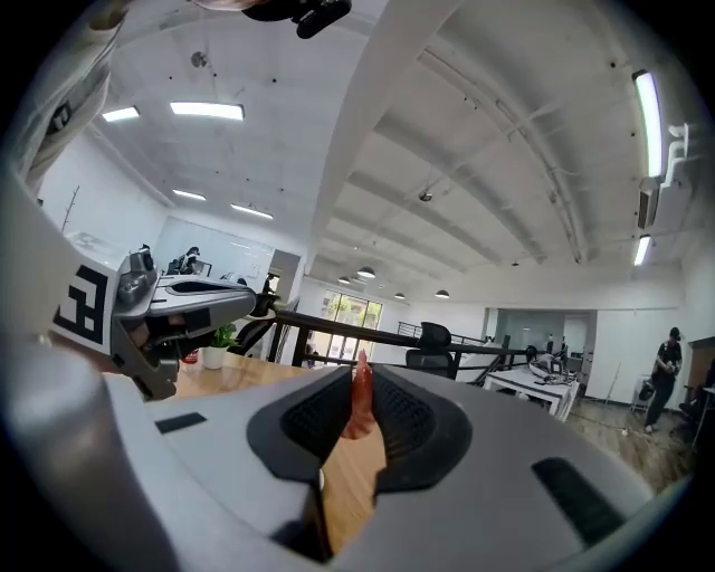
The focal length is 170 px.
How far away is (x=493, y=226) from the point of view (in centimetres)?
324.5

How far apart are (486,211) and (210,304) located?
13.796 ft

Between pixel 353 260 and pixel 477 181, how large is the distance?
5.165 meters

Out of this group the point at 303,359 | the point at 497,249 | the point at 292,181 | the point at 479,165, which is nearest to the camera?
the point at 303,359

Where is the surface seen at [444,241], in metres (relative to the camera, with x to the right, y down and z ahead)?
(2.396, -1.292, 4.593)

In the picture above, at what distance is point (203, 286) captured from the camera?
146mm

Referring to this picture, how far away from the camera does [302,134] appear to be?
224.8 centimetres

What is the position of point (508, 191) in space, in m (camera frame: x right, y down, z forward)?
(2.541, -1.637, 2.156)

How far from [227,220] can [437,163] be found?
600.3 cm

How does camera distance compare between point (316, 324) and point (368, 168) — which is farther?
point (368, 168)

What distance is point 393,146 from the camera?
2.213 m

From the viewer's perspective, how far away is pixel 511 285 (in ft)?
13.354

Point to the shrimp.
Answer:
(361, 401)

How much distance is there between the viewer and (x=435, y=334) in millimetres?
1156

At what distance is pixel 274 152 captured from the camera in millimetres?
2710

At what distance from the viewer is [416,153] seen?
203.8cm

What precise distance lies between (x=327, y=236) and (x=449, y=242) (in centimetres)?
390.9

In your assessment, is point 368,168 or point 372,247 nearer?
point 368,168
